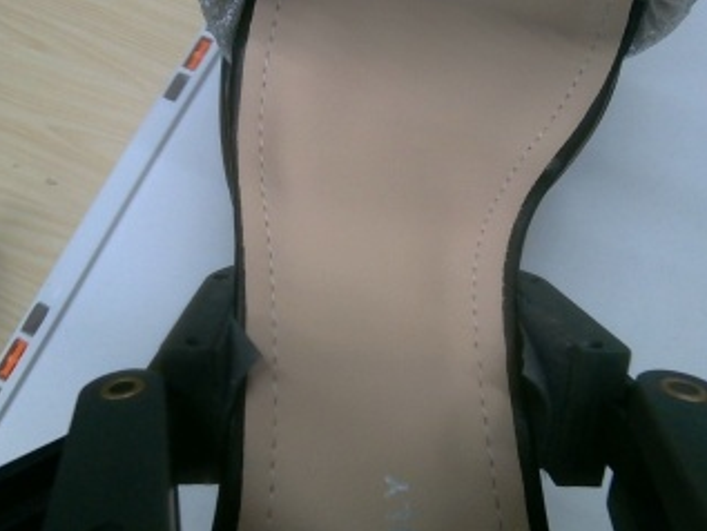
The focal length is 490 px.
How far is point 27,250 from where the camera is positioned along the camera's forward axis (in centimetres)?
32.4

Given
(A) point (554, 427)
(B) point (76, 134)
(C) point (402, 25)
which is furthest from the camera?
(B) point (76, 134)

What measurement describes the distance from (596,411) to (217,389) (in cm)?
5.9

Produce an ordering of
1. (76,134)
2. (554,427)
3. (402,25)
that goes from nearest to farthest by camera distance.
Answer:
(554,427) → (402,25) → (76,134)

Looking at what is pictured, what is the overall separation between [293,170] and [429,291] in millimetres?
35

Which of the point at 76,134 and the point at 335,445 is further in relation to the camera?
the point at 76,134

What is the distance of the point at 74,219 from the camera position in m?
0.326

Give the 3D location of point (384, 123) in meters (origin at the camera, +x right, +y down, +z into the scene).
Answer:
(0.006, -0.030, 0.102)

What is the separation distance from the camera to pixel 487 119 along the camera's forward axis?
104 mm

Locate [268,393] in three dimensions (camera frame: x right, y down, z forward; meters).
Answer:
(-0.015, 0.023, 0.086)

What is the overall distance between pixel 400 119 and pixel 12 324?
0.331m

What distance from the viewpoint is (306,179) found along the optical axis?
0.095m

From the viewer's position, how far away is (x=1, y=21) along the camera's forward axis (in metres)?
0.356

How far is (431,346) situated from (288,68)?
0.064 metres

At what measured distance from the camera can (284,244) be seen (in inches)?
3.65

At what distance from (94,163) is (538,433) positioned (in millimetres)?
343

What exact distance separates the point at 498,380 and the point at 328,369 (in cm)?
3.1

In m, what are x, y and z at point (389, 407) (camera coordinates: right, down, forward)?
(0.006, 0.026, 0.088)

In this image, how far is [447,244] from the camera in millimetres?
96

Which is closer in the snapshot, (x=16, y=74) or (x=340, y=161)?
(x=340, y=161)

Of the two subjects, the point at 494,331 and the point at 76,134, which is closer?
the point at 494,331

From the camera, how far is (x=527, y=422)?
0.285 feet

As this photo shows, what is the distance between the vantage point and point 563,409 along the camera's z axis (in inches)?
3.06
